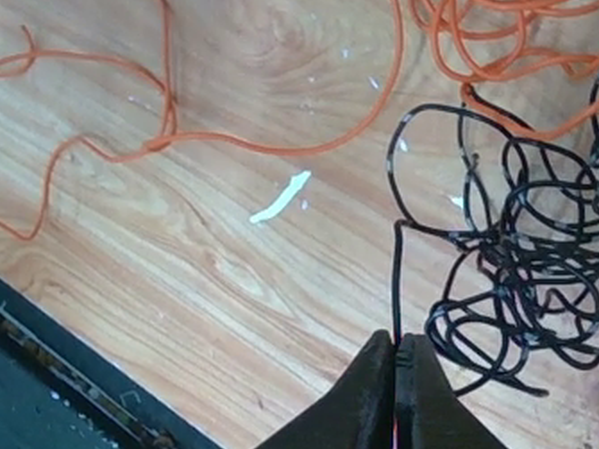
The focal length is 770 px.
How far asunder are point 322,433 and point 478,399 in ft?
0.496

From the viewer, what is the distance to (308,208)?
0.265m

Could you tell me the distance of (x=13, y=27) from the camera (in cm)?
36.0

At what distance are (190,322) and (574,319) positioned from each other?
16.3 cm

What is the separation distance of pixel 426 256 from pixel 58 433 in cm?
24.0

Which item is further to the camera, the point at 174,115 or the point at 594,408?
the point at 174,115

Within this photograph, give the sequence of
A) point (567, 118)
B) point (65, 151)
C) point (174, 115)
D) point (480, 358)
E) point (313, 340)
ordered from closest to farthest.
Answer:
point (567, 118), point (480, 358), point (313, 340), point (174, 115), point (65, 151)

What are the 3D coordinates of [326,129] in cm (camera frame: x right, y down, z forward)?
(1.0, -3.1, 25.4)

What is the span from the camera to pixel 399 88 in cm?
23.3

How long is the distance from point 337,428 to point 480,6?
152 millimetres

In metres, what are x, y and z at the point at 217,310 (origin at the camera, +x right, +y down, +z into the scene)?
(-0.030, 0.033, 0.304)

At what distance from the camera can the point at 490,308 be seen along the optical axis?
22.3cm

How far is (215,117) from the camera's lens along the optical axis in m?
0.287

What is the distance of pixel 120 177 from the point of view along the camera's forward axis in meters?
0.329

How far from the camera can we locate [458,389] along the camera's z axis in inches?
9.27

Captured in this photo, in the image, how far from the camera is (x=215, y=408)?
315 mm

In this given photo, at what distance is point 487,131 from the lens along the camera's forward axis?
215 millimetres

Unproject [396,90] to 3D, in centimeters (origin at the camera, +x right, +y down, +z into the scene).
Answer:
(3.0, -4.1, 23.4)

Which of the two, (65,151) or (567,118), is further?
(65,151)

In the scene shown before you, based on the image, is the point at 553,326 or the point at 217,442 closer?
the point at 553,326

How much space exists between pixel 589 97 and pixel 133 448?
265 millimetres

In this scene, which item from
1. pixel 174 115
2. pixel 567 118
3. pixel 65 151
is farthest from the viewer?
pixel 65 151

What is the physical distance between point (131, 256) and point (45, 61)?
0.091 m
